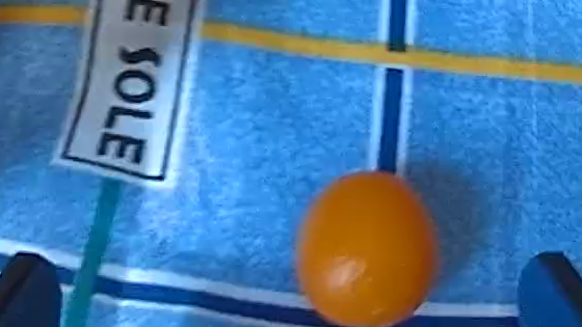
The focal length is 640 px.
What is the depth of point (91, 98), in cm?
19.0
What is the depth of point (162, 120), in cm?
18.7
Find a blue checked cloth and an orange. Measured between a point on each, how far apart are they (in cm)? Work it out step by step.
Blue checked cloth: pixel (514, 2), depth: about 20.2 cm
Orange: pixel (366, 251), depth: about 14.5 cm
Difference in the image plane: about 8.8 cm
Depth difference = 20.2 - 14.5 = 5.7 cm
Straight-line distance = sqrt(difference in the image plane^2 + depth difference^2) = sqrt(8.8^2 + 5.7^2) = 10.5 cm
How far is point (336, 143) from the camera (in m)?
0.186
